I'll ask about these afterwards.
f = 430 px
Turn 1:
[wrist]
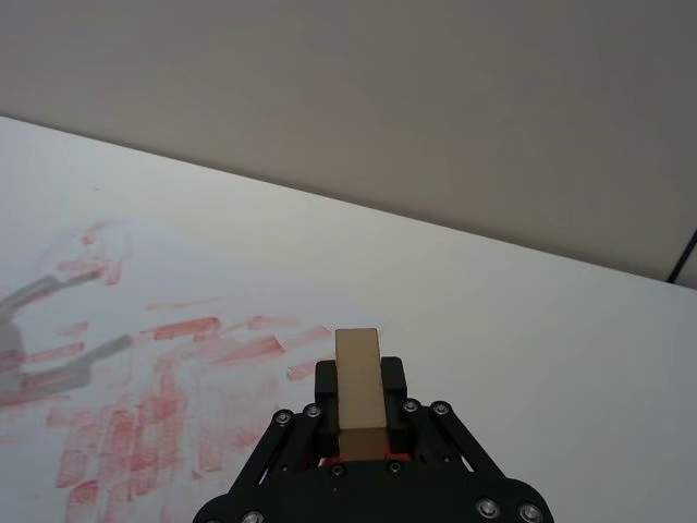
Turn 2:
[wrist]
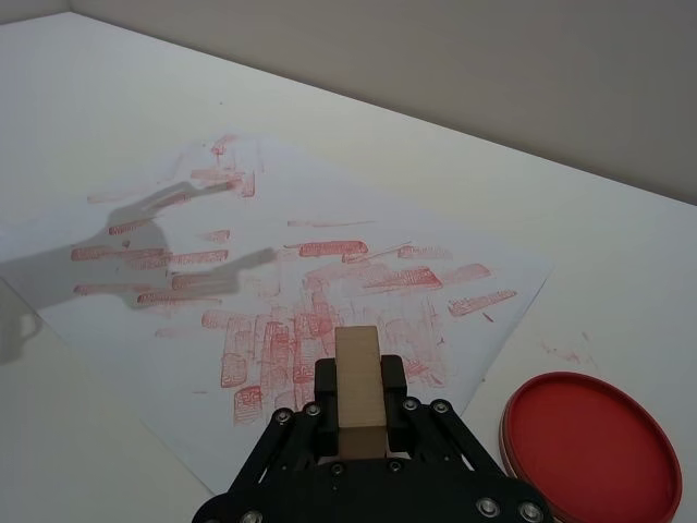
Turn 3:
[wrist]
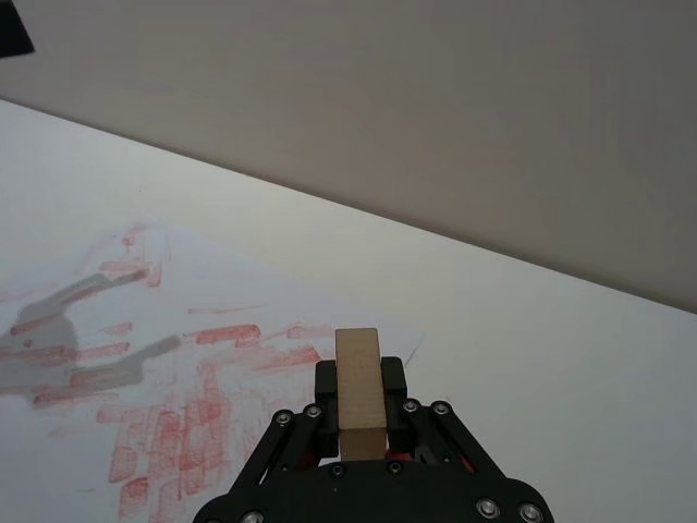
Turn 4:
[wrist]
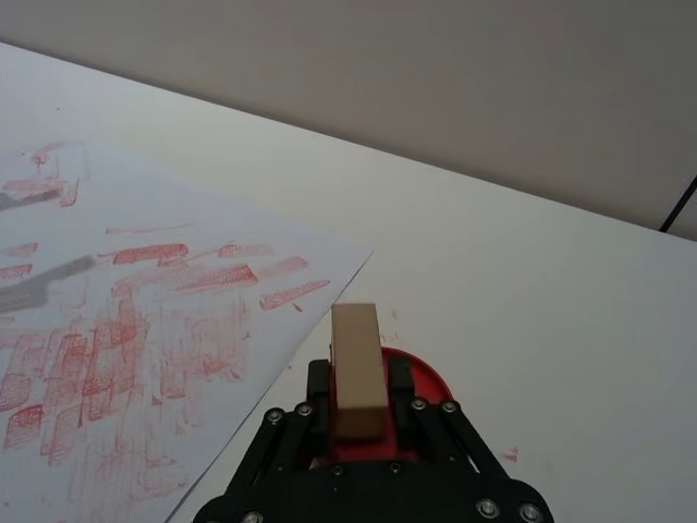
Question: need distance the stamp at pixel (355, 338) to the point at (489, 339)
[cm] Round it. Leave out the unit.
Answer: 9

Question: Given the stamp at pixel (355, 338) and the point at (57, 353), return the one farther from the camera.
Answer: point at (57, 353)

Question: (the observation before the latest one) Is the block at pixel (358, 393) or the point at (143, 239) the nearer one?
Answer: block at pixel (358, 393)

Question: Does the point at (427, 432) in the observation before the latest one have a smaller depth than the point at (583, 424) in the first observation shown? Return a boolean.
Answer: true

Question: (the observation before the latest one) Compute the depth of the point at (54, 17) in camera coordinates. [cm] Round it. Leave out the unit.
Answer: 49

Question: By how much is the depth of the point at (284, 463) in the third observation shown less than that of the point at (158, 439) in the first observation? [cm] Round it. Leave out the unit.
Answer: 9

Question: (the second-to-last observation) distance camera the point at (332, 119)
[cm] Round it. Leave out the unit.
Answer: 40

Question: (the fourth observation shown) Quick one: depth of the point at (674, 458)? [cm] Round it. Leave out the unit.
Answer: 18

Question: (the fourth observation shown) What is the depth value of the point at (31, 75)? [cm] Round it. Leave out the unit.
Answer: 43

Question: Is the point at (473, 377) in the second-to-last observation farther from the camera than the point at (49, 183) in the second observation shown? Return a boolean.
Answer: false

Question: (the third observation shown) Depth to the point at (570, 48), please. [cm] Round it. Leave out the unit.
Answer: 29

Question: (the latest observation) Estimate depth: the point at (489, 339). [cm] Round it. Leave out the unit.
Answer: 22

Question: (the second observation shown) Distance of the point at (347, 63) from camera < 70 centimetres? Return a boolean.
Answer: true

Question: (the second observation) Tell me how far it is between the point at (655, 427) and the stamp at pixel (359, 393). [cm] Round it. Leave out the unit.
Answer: 12

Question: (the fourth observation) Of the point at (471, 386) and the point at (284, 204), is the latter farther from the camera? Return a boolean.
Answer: true

